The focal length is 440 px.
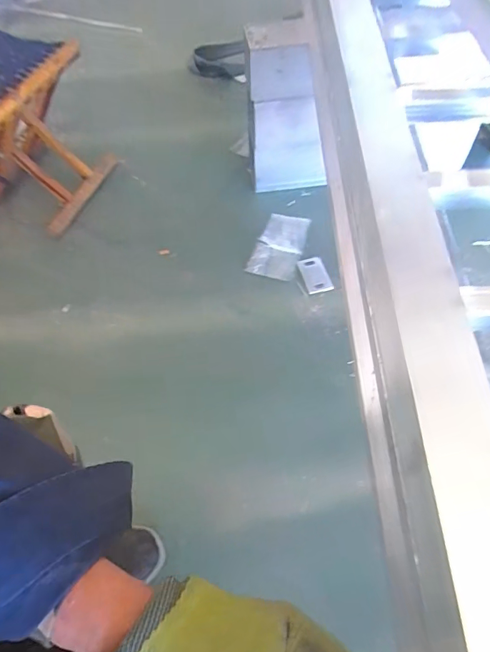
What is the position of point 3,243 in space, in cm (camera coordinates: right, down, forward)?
(-55.4, -18.8, 102.6)

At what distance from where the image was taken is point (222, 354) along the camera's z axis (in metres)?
0.87

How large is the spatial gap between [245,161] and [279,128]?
18.0cm

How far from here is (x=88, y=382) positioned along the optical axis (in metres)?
0.83

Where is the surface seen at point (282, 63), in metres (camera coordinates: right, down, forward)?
(0.070, -0.485, 0.837)

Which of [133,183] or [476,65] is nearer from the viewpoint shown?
[476,65]

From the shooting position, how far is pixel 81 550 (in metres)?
0.24

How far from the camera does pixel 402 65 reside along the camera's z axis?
0.53 meters

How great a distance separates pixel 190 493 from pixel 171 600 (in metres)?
0.52

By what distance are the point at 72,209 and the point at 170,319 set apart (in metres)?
0.36

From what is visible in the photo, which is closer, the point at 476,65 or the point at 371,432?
the point at 371,432

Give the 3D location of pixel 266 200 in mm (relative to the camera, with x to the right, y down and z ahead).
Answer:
(51, -289, 1033)

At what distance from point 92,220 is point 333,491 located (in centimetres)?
78.0

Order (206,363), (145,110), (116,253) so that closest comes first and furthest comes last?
(206,363), (116,253), (145,110)

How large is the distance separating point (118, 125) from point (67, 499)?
109.3 centimetres

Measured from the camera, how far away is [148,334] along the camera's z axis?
897mm

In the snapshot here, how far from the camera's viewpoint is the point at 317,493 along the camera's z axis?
711mm

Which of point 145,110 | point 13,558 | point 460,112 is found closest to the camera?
point 13,558

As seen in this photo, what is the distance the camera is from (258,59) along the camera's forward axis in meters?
0.83

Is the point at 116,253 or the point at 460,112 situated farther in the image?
the point at 116,253

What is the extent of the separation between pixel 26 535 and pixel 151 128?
43.12 inches

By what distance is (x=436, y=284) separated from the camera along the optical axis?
0.32m

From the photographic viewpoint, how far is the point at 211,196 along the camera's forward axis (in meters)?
1.07
